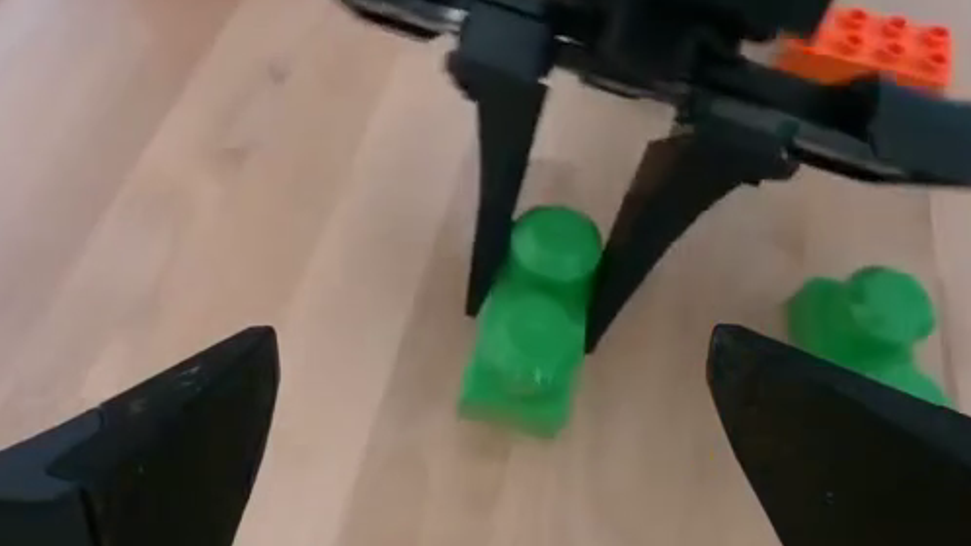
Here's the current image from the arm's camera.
With respect to the gripper tips, the lateral displacement of the orange block at pixel (864, 43) is 0.17 metres to the right.
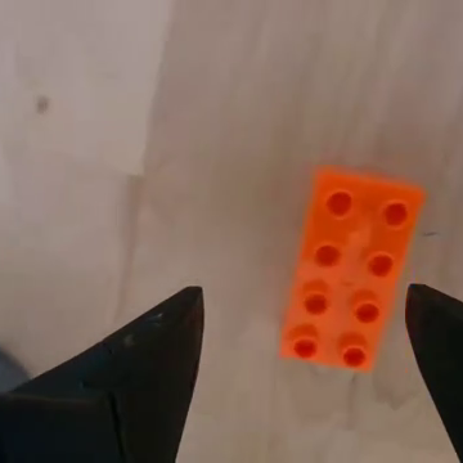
With respect to the gripper tips, the lateral displacement of the orange block at pixel (365, 207) is 0.02 metres to the right.
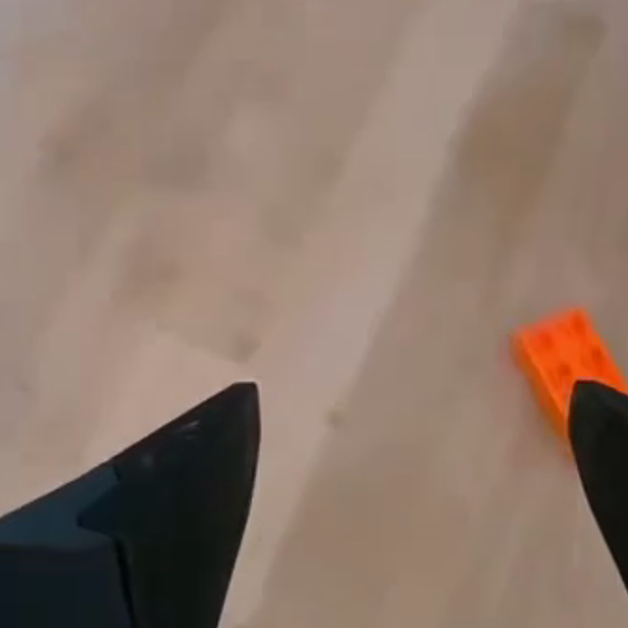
With respect to the gripper tips, the lateral displacement of the orange block at pixel (563, 356) is 0.08 metres to the right.
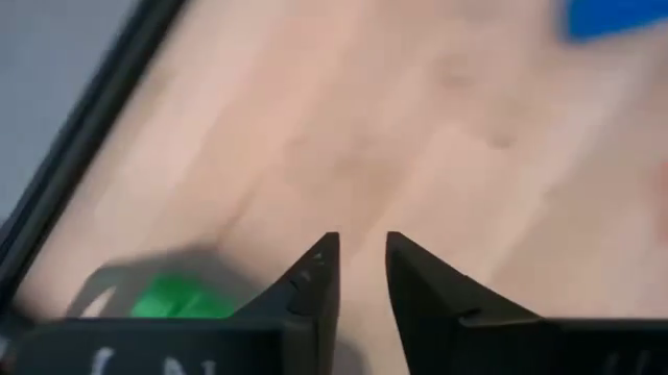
With respect to the gripper tips, the lateral displacement of the green block at pixel (177, 297) is 0.12 metres to the left.
